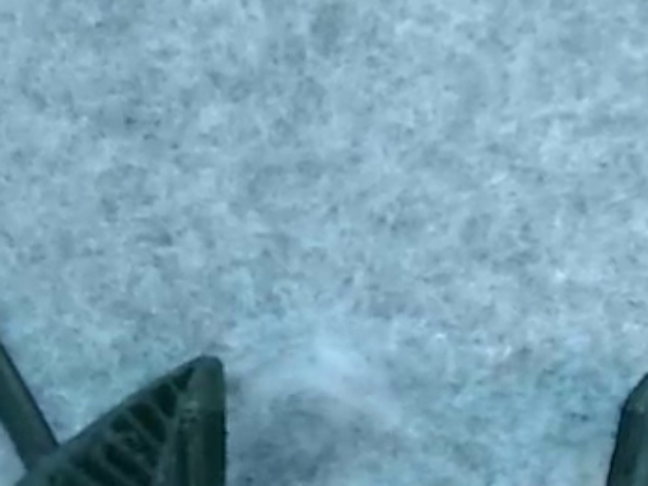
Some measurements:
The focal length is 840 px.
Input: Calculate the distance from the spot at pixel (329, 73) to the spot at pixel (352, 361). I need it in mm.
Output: 41 millimeters
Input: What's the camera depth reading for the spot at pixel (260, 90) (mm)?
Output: 118 millimeters
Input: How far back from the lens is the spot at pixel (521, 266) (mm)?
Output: 121 millimeters
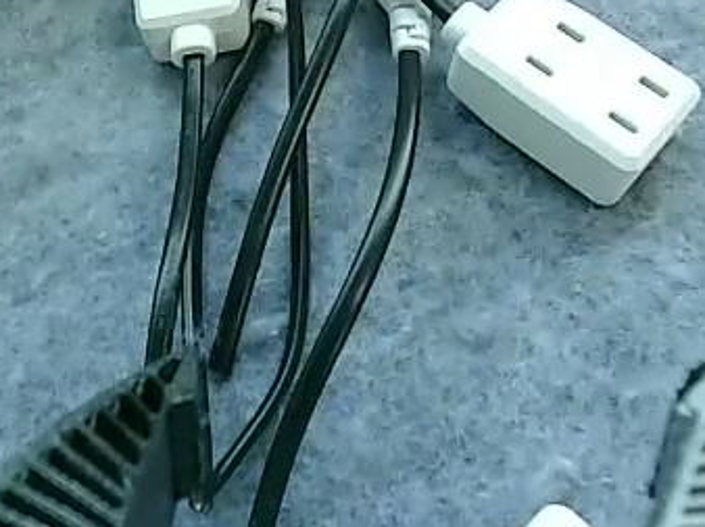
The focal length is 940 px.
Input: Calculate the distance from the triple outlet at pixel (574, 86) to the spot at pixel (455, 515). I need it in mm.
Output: 96 millimeters
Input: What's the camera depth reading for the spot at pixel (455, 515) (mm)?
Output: 195 millimeters
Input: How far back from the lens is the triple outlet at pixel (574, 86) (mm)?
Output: 213 millimeters
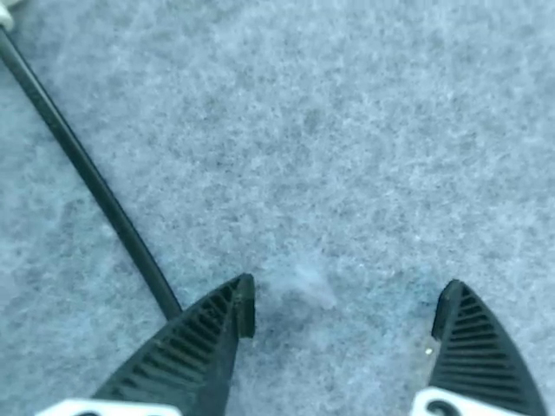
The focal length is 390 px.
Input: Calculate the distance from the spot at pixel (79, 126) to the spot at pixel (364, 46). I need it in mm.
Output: 89 millimeters
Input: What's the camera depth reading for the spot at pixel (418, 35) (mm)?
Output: 118 millimeters
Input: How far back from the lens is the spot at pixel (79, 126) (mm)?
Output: 118 millimeters
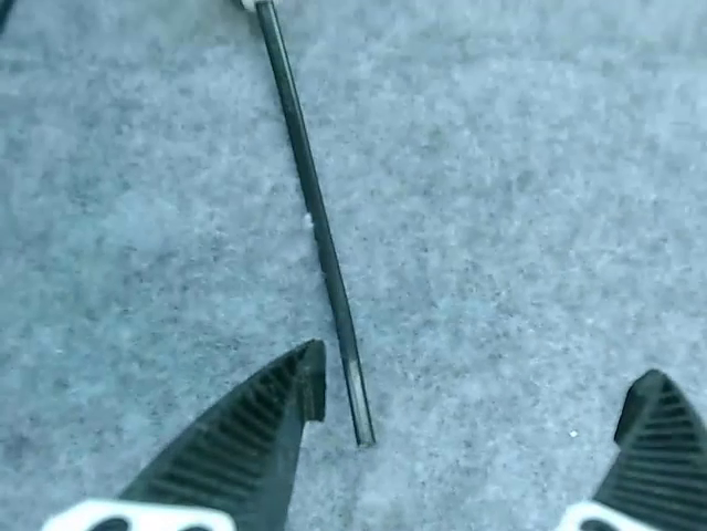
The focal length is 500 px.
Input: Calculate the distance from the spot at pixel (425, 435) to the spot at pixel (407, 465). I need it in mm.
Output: 10 millimeters
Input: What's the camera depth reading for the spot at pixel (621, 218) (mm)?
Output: 157 millimeters
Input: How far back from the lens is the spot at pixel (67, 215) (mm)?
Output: 144 millimeters
